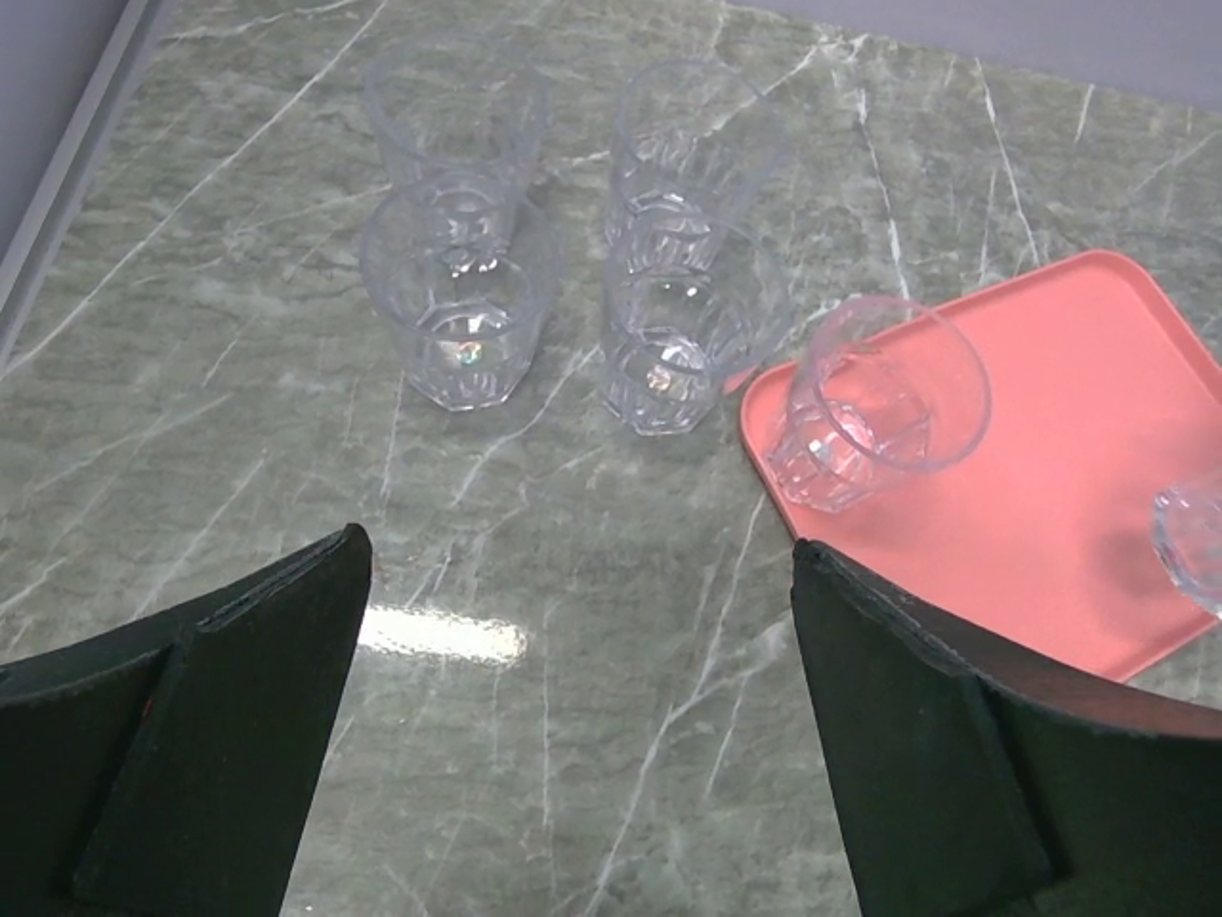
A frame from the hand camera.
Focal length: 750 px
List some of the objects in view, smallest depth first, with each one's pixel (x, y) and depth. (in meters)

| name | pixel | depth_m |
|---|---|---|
| clear plastic cup | [466, 312] | 0.389 |
| clear plastic cup | [884, 392] | 0.398 |
| clear plastic cup | [692, 308] | 0.416 |
| pink tray | [1104, 398] | 0.445 |
| clear plastic cup | [449, 107] | 0.451 |
| clear plastic cup | [694, 138] | 0.472 |

